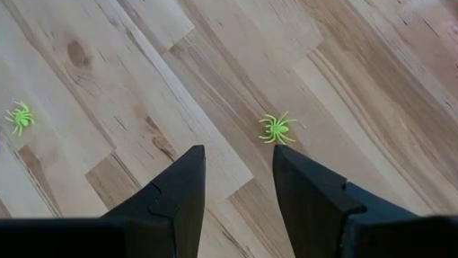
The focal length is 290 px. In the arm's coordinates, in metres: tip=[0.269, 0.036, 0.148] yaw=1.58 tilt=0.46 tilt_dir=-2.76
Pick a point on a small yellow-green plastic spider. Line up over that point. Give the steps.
Small yellow-green plastic spider: pixel (277, 129)
Spot straight below the gripper: (257, 140)
Gap right in the image: about 0.017 m
Gap up in the image: about 0.011 m
Image right, in the arm's axes = (cos(yaw), sin(yaw)) = (cos(1.58), sin(1.58)) = (-0.009, 1.000)
Image up, in the arm's axes = (-sin(yaw), cos(yaw)) = (-1.000, -0.009)
Move = gap right * image right + gap up * image up = 0.017 * (-0.009, 1.000) + 0.011 * (-1.000, -0.009) = (-0.011, 0.017) m
Target = tip + move = (0.269, 0.036) + (-0.011, 0.017) = (0.258, 0.053) m
Distance to move = sqrt((-0.011)^2 + 0.017^2) = 0.02025 m
Lined up to begin with (within 0.02 m)? 0.02025 >= 0.02, so no
